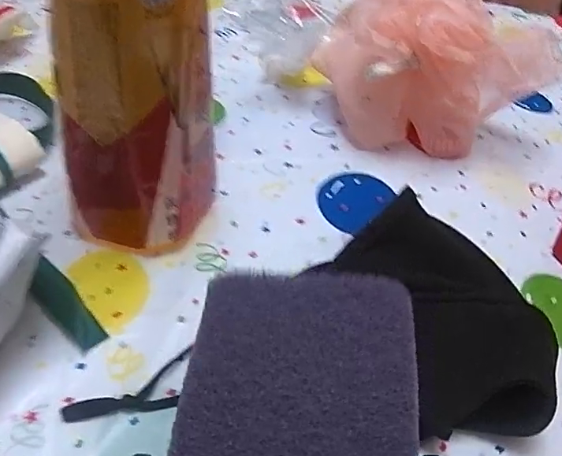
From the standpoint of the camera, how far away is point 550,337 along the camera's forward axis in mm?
215

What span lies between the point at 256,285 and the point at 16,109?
0.252 meters

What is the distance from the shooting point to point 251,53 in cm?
44.7

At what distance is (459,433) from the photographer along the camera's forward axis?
205mm

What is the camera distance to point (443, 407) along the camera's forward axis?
0.194 m

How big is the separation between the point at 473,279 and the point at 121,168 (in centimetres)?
15.7

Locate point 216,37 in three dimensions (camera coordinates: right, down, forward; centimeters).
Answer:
(-5.3, -16.0, 47.1)

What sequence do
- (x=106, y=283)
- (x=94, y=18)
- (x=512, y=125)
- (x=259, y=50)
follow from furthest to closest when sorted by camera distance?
(x=259, y=50), (x=512, y=125), (x=106, y=283), (x=94, y=18)

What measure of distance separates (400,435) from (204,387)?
0.054 meters

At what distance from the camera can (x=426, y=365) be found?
21.0cm

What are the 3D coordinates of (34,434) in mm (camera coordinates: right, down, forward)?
(-93, 74, 196)

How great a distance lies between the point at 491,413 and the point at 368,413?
0.269ft

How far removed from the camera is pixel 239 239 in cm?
28.3

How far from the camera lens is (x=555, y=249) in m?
0.288

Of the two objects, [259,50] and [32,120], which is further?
[259,50]

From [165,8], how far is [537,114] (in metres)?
0.317

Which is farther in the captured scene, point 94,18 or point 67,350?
point 67,350

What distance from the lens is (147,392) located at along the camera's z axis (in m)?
0.212

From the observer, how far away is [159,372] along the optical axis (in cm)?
21.5

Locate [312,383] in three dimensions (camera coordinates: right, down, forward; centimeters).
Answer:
(0.8, 4.2, 15.4)

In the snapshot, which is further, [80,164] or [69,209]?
[69,209]

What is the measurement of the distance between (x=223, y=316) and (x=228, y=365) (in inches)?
0.74

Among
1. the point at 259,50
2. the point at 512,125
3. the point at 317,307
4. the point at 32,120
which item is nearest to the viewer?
the point at 317,307
